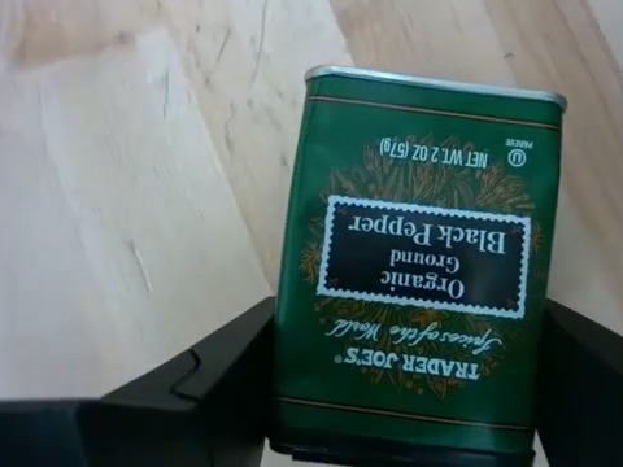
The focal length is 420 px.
<question>From this vantage point, how far off is point (64,240)? A rough figure will do. Don't use digits.</question>
<answer>twelve centimetres</answer>
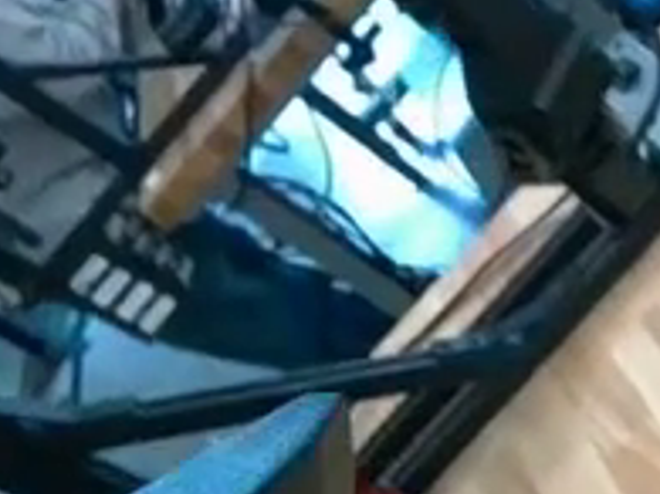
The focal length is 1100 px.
<question>From this vantage point, how far off is point (587,113)? A rough figure will do. Don't use digits.</question>
<answer>sixty-five centimetres</answer>
